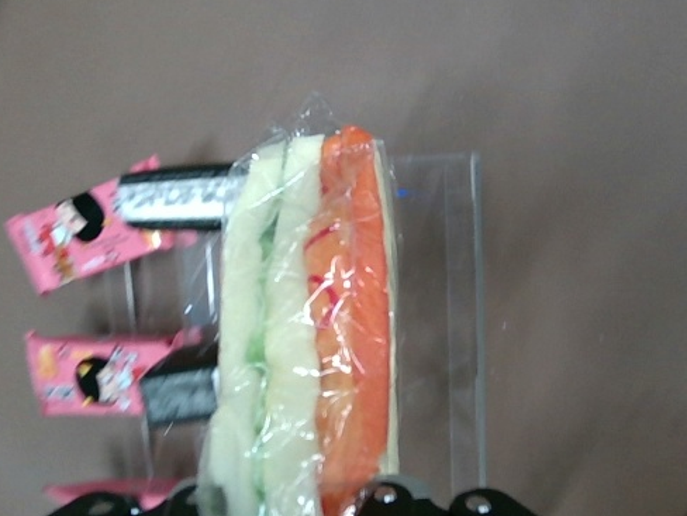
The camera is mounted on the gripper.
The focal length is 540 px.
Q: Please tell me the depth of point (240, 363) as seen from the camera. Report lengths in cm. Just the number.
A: 13.2
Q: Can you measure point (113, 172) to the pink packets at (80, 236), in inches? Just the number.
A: 3.1
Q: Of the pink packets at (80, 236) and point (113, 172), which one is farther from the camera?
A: point (113, 172)
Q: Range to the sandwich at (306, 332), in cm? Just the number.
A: 13.1
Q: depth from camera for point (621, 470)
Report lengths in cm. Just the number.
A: 37.5
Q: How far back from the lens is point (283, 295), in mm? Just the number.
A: 136
